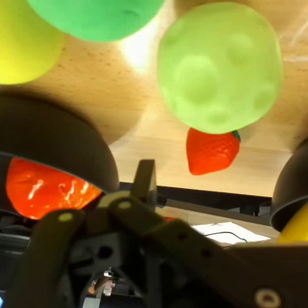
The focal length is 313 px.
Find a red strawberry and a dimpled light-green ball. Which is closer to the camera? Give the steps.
Red strawberry: at (212, 151), depth ≈ 23.3 cm
Dimpled light-green ball: at (219, 68), depth ≈ 13.2 cm
Comparison: 13.2 < 23.3
Answer: dimpled light-green ball
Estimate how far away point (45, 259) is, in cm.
8.7
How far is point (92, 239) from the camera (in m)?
0.101
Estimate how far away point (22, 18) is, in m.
0.131
